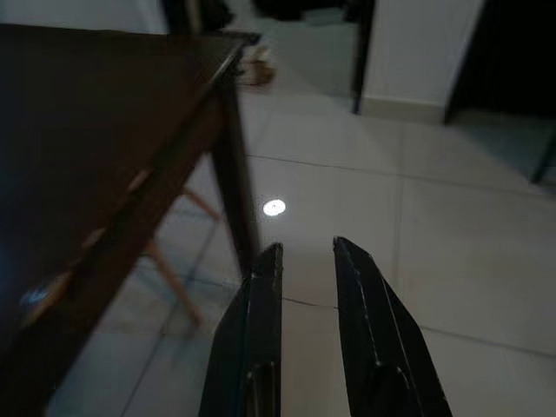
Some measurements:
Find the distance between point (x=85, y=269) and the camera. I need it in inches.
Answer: 9.6 inches
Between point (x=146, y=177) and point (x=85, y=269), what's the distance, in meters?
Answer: 0.085 meters
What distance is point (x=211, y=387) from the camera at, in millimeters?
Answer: 69 millimeters
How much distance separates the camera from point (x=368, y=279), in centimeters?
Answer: 8.4 centimeters
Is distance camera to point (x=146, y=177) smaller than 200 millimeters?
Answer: no
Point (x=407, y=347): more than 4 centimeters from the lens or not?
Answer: yes
